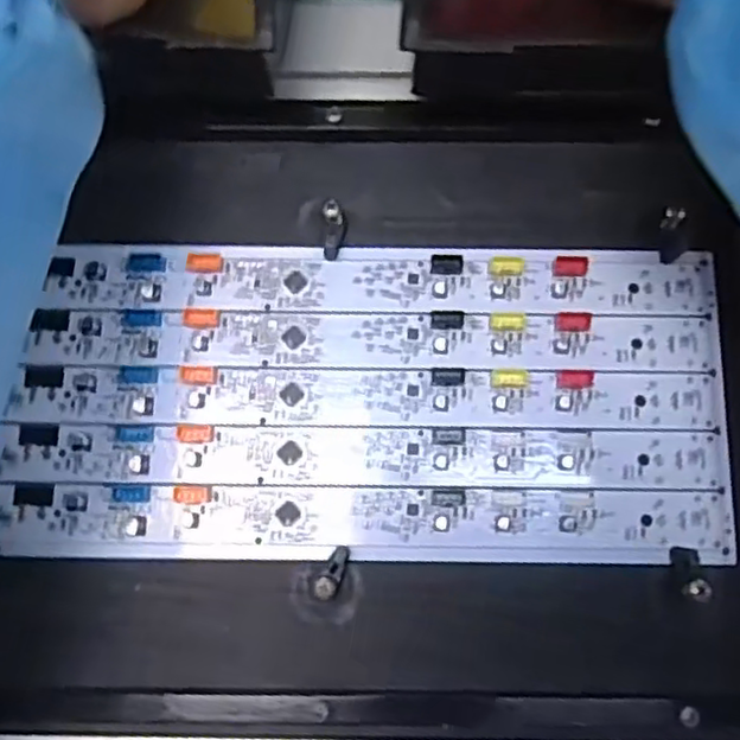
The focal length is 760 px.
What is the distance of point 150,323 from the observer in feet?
0.975

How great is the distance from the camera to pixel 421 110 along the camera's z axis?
0.316 meters

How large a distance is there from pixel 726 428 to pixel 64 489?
0.817ft

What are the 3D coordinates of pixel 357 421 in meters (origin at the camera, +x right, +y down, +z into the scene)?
(-0.005, 0.020, 0.289)

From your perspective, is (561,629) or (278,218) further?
(278,218)

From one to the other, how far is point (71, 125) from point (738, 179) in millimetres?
178

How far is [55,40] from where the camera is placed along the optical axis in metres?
0.195

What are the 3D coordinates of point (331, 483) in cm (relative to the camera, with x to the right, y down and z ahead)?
(-1.4, 4.2, 28.5)

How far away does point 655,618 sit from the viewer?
0.276 meters

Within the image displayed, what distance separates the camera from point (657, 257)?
11.85 inches

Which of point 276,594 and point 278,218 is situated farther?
point 278,218

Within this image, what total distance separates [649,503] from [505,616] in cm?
6.8

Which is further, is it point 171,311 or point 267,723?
point 171,311

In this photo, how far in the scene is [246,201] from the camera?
30.9 centimetres

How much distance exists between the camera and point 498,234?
0.304 m

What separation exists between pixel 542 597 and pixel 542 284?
0.119m

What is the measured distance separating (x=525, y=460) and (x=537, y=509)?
0.060 ft

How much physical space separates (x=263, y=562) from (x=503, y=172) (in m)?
0.181

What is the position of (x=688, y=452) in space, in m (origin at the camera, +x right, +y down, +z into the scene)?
(0.120, 0.031, 0.287)

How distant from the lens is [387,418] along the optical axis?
0.289 m

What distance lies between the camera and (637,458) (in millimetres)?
287
